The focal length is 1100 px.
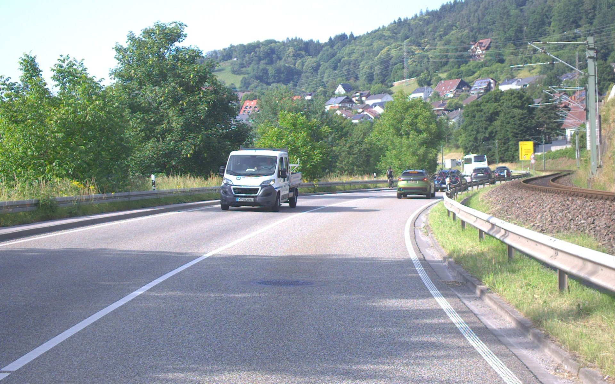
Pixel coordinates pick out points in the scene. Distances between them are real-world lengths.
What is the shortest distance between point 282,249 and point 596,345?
12344 mm

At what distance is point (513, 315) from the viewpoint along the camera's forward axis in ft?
37.8

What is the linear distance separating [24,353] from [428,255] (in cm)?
1201

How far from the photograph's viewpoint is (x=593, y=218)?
70.5ft

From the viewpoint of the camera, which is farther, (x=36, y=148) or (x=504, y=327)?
(x=36, y=148)

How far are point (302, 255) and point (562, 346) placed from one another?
1050cm

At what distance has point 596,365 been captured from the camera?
834 cm

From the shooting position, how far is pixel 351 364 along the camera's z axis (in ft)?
28.9

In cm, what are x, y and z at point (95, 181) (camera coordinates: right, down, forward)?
(-696, -20, 3644)

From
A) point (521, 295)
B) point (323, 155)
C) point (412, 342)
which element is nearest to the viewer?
point (412, 342)

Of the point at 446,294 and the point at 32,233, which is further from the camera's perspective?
the point at 32,233

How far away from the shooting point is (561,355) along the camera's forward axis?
9.21 meters

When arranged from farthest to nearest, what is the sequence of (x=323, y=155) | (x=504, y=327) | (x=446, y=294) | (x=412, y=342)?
1. (x=323, y=155)
2. (x=446, y=294)
3. (x=504, y=327)
4. (x=412, y=342)

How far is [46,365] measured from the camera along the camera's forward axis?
27.5ft

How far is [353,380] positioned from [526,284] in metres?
6.11

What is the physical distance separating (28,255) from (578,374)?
1188 cm

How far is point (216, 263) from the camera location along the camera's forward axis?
17655mm

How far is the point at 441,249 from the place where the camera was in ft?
72.7

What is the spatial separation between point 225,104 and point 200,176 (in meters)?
9.10

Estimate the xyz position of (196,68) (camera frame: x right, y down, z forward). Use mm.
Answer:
(-5473, -5966, 55093)

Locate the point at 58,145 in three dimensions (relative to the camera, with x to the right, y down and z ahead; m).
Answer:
(-8.27, -1.41, 36.72)

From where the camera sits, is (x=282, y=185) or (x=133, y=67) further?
(x=133, y=67)

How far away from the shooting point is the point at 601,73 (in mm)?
56805
